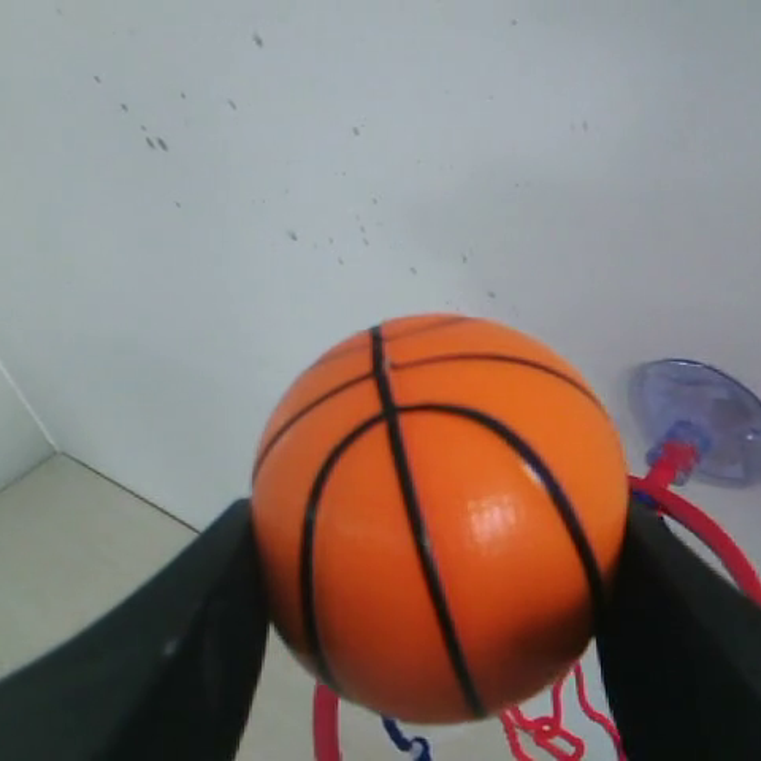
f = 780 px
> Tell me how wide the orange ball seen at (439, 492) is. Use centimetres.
4.9
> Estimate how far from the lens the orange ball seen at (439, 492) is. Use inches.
3.6
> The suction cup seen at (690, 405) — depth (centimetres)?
20.0
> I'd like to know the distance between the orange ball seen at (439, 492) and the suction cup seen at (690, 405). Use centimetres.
12.6
